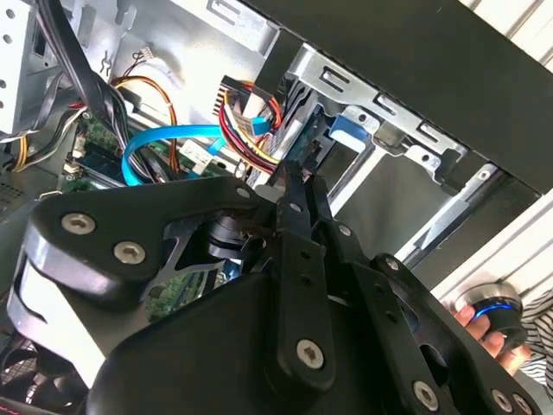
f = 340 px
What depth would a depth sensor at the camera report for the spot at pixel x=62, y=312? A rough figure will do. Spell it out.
Seven centimetres
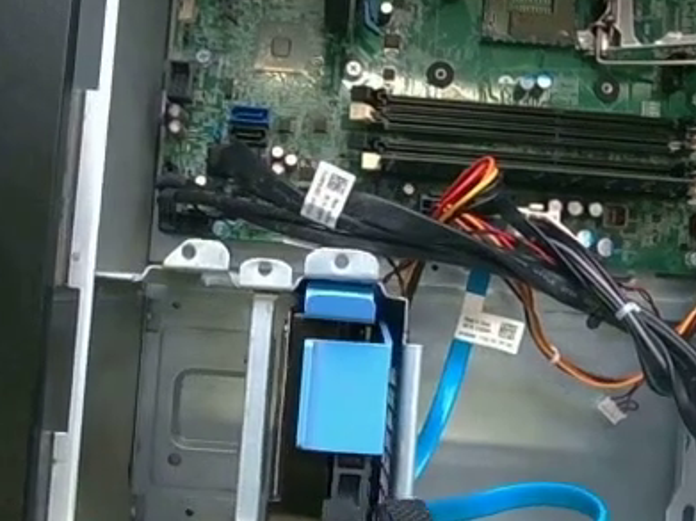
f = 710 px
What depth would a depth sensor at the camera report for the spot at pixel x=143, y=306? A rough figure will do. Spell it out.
Thirty-two centimetres
